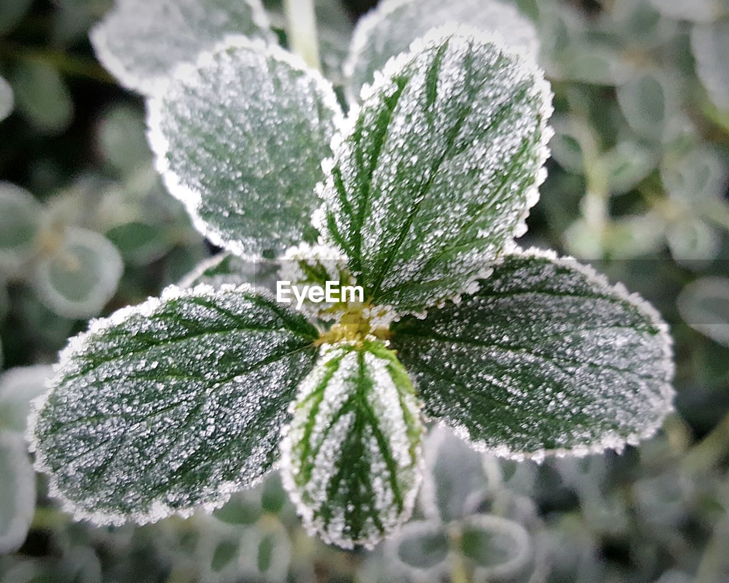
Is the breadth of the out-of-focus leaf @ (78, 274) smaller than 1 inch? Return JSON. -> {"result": true}
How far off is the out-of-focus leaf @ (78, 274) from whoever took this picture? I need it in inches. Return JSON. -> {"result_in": 4.5}
